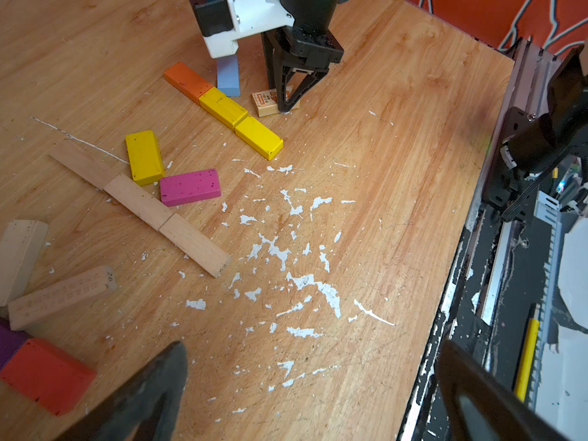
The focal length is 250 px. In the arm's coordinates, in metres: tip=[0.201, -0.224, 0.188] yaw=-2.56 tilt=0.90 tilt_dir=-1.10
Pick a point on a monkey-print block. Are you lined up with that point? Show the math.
Monkey-print block: pixel (265, 103)
Going straight down, the gripper lands at: (288, 339)
Gap right in the picture ~ -0.043 m
Gap up in the picture ~ 0.276 m
Picture right, in the arm's axes = (cos(yaw), sin(yaw)) = (cos(-2.56), sin(-2.56)) = (-0.836, -0.549)
Picture up, in the arm's axes = (-sin(yaw), cos(yaw)) = (0.549, -0.836)
Move = gap right * picture right + gap up * picture up = -0.043 * (-0.836, -0.549) + 0.276 * (0.549, -0.836) = (0.187, -0.207) m
Goal = tip + move = (0.201, -0.224) + (0.187, -0.207) = (0.388, -0.431) m
Distance to move = sqrt(0.187**2 + (-0.207)**2) = 0.279 m
Lined up (within 0.02 m)? 0.279 >= 0.02, so no
